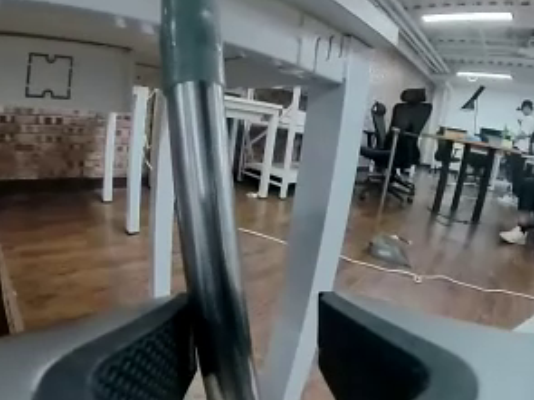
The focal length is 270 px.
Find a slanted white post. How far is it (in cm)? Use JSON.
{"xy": [314, 238], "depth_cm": 30.5}
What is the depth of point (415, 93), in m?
2.551
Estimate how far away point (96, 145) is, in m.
1.726
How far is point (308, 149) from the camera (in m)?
0.308
